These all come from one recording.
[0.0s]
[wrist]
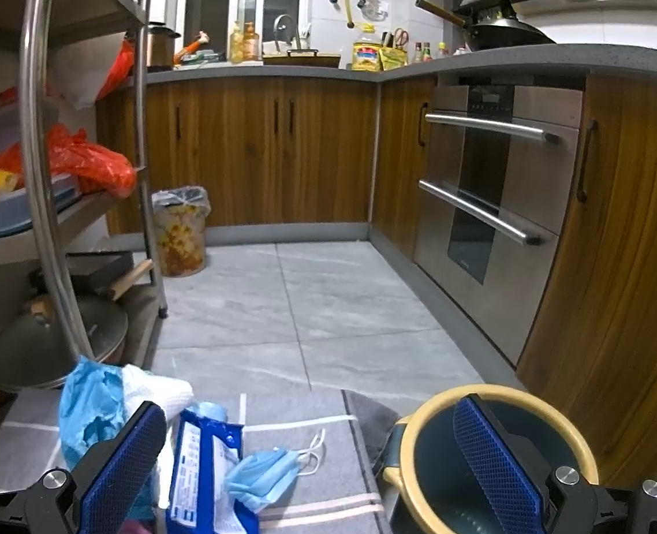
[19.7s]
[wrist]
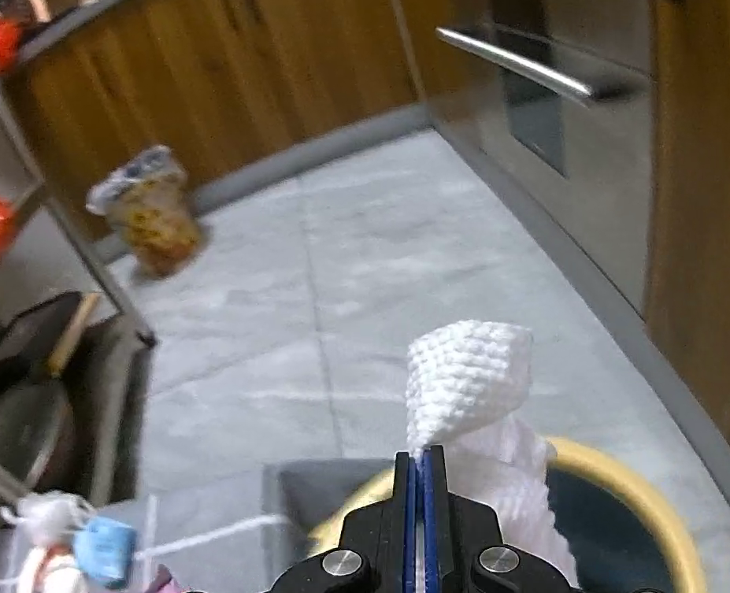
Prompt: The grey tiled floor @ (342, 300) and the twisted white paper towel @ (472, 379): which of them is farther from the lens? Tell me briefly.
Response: Looks like the grey tiled floor.

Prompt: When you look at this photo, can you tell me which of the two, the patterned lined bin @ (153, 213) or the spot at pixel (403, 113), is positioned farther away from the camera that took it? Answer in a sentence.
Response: It's the spot at pixel (403, 113).

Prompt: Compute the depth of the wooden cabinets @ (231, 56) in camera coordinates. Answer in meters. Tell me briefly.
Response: About 1.2 m.

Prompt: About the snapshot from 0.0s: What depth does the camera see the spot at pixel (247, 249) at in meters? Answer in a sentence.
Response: The camera is 1.5 m from the spot at pixel (247, 249).

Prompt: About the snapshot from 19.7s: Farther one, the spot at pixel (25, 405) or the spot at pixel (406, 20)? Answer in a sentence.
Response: The spot at pixel (406, 20) is deeper.

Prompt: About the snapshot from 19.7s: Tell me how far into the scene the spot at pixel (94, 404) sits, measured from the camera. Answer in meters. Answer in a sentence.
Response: It's 0.8 m away.

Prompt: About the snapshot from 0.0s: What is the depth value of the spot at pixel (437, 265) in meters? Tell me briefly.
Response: 1.0 m.

